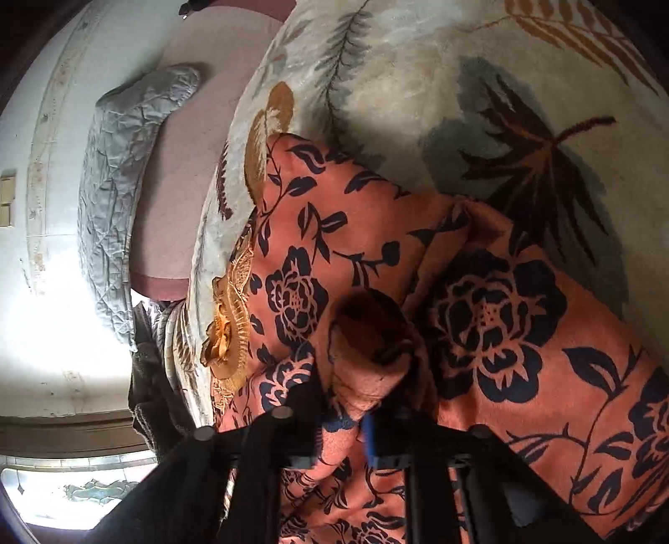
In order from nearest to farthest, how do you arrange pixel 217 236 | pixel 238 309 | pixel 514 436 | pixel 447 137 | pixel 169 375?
pixel 514 436 → pixel 447 137 → pixel 238 309 → pixel 217 236 → pixel 169 375

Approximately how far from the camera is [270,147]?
0.607ft

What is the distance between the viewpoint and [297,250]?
178 millimetres

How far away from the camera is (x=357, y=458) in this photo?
15.9 cm

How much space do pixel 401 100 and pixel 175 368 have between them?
73.7 cm

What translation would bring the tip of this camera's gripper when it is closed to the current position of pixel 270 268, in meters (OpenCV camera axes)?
(-0.058, -0.059, 0.076)

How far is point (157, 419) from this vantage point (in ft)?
1.708

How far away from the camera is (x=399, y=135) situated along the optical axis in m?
0.139

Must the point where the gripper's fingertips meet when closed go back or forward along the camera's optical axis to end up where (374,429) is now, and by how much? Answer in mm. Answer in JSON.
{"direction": "back", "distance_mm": 53}

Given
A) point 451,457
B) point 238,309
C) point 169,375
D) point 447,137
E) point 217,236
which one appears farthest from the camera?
point 169,375

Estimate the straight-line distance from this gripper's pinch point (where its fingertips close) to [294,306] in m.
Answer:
0.067

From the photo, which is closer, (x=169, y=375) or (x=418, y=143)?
(x=418, y=143)

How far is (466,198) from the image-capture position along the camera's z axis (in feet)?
0.334

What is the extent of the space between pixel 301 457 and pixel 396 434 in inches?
1.21

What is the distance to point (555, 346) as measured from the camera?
0.074 m

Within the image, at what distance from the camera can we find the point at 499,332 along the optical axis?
95 mm

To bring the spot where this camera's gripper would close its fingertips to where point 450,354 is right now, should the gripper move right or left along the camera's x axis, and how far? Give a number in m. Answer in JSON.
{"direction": "right", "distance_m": 0.047}

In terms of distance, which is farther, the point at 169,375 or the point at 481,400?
the point at 169,375

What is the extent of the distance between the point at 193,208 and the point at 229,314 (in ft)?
1.076

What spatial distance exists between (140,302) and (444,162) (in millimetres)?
868

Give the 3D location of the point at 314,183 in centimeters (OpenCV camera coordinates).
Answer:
(-1.7, -7.6, 16.5)

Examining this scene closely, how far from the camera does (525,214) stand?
0.094 metres

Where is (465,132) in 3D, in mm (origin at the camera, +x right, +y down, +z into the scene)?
(68, -89, 107)

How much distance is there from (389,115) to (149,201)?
0.496m

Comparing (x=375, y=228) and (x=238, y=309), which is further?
(x=238, y=309)

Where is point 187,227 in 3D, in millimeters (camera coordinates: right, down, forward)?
(-332, -147, 477)

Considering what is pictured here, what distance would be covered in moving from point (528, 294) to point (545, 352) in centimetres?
2.6
